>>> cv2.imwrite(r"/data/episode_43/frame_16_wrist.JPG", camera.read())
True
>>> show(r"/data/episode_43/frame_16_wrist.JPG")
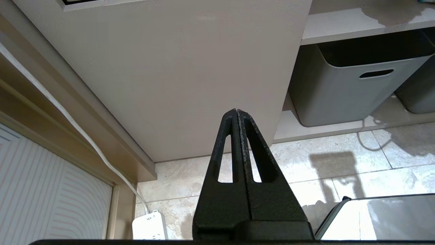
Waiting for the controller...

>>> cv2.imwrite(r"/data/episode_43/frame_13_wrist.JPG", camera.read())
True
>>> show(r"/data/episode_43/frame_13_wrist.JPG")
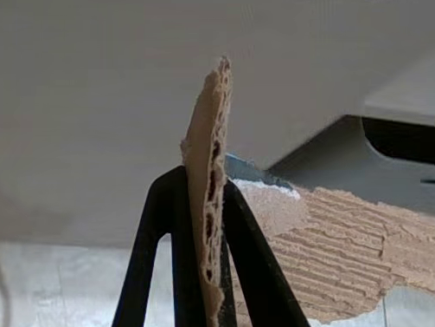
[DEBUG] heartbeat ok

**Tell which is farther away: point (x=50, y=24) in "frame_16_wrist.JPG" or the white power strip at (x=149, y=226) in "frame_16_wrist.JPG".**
The white power strip at (x=149, y=226) in "frame_16_wrist.JPG".

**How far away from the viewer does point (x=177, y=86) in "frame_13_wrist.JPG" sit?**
28.7 cm.

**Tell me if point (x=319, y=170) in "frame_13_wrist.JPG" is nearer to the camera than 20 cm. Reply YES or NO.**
NO.

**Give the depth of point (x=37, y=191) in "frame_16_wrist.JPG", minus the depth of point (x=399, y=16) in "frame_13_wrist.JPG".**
15.6 cm.

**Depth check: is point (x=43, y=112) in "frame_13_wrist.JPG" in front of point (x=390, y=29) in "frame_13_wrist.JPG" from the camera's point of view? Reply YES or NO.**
NO.

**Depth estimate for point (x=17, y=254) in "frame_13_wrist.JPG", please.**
68.2 cm.

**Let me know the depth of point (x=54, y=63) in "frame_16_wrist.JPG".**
34.7 cm.

